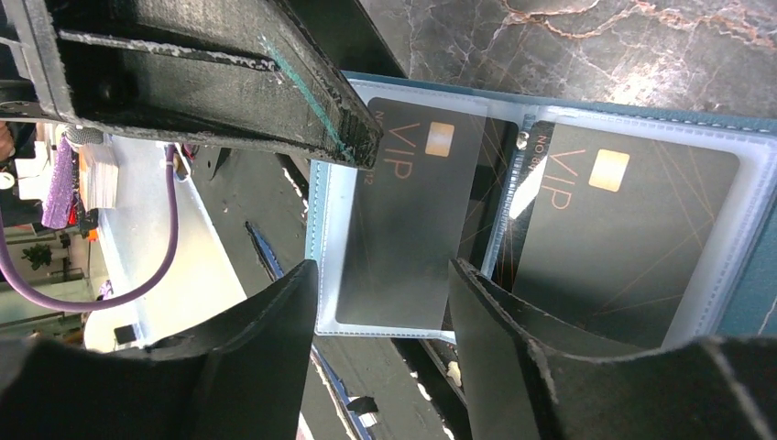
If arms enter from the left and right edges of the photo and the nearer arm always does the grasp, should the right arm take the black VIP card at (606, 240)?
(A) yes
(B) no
A
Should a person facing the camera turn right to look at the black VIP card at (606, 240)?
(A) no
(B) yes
A
